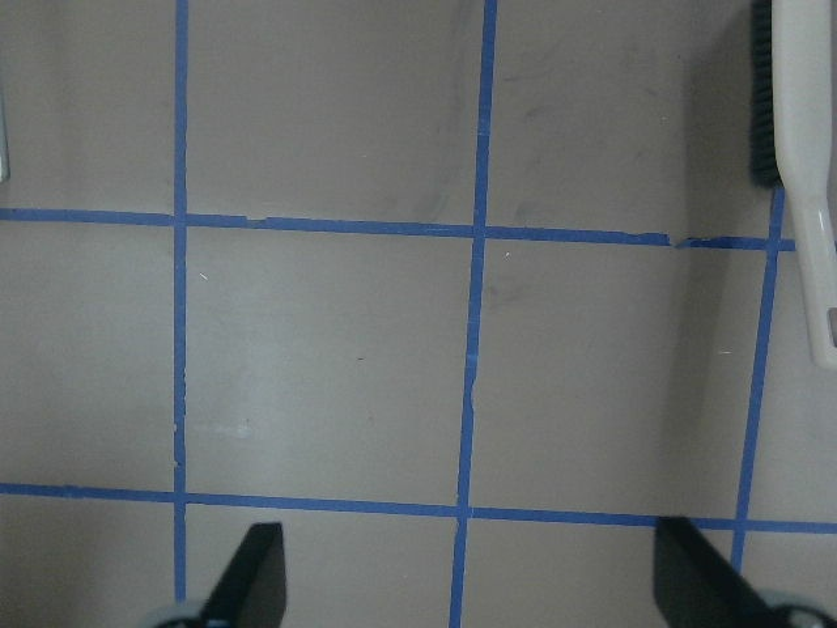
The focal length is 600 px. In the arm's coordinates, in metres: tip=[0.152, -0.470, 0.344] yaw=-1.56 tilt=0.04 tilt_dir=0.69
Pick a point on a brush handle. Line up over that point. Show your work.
Brush handle: at (791, 77)
Going straight down, the gripper lands at: (449, 359)
Gap right in the image ~ 0.242 m
Gap up in the image ~ 0.203 m
Image right, in the arm's axes = (cos(yaw), sin(yaw)) = (cos(-1.56), sin(-1.56)) = (0.011, -1.000)
Image up, in the arm's axes = (-sin(yaw), cos(yaw)) = (1.000, 0.011)
Move = gap right * image right + gap up * image up = 0.242 * (0.011, -1.000) + 0.203 * (1.000, 0.011) = (0.206, -0.240) m
Target = tip + move = (0.152, -0.470) + (0.206, -0.240) = (0.358, -0.710) m
Distance to move = sqrt(0.206**2 + (-0.240)**2) = 0.316 m
Lined up before the move (within 0.02 m)? 0.316 >= 0.02, so no
